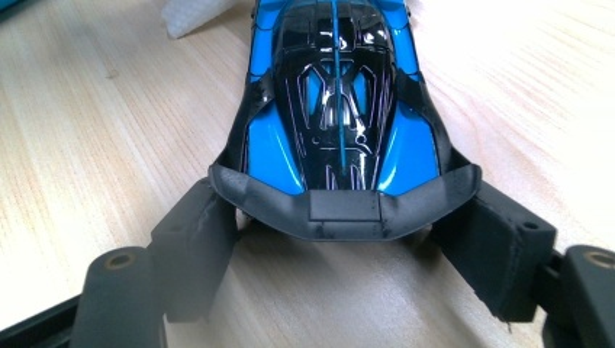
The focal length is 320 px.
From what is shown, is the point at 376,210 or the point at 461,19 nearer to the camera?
the point at 376,210

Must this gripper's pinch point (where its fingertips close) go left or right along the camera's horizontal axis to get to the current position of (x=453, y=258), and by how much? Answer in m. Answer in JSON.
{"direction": "right", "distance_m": 0.031}

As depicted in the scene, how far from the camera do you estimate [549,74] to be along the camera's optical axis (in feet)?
0.466

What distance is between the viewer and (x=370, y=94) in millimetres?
98

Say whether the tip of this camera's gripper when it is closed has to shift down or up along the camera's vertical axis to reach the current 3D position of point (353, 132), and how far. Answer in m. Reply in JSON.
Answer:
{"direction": "up", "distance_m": 0.018}

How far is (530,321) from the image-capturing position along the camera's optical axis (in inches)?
2.68

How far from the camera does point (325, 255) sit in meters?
0.102

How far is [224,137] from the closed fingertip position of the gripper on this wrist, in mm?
50

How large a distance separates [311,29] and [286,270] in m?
0.081

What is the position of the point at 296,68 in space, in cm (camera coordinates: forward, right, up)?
(10.2, -0.3, 3.4)

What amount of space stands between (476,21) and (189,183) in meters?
0.162

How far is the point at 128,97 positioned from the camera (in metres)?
0.140

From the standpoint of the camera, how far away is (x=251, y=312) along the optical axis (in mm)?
94

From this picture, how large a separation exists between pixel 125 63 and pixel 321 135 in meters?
0.117

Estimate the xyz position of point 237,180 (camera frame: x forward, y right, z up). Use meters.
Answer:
(0.070, -0.015, -0.002)

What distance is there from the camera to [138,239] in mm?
106

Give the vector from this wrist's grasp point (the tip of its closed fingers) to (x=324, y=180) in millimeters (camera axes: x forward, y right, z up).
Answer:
(-27, -4, 5)

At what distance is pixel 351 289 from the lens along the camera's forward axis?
0.097 meters

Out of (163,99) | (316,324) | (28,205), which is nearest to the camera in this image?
(316,324)

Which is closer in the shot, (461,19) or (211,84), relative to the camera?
(211,84)

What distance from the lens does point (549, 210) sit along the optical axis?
10.9cm

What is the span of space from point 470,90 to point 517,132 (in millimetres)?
26

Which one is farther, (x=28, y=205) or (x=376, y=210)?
(x=28, y=205)

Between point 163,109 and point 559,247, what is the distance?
15.7 cm

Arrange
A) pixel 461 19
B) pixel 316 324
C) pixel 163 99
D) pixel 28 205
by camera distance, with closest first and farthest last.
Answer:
1. pixel 316 324
2. pixel 28 205
3. pixel 163 99
4. pixel 461 19

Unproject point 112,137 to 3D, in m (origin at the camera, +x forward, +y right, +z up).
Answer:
(0.129, -0.080, 0.015)

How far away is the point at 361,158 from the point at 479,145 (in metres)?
0.063
